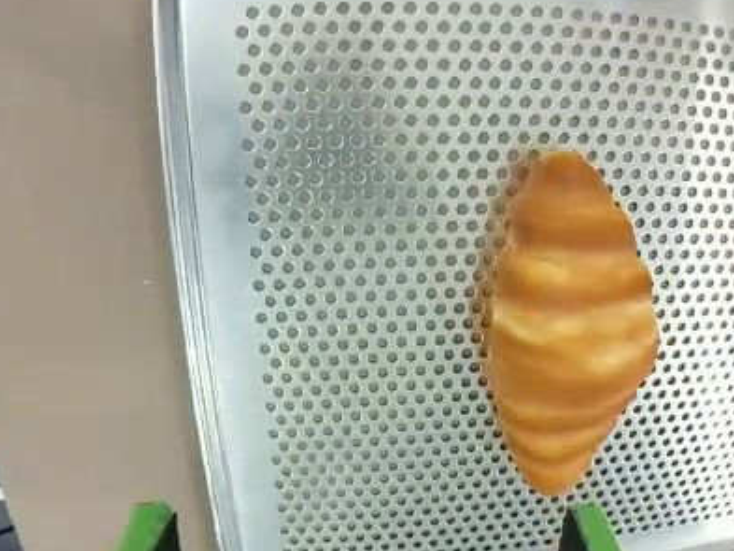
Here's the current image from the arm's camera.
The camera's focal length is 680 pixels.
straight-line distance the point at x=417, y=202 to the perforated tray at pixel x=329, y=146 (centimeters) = 4.0
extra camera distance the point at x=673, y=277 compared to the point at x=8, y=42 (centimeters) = 5.2
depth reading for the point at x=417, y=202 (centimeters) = 26.0
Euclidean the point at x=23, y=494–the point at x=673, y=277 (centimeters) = 32.5
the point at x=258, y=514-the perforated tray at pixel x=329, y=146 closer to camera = perforated tray at pixel x=329, y=146
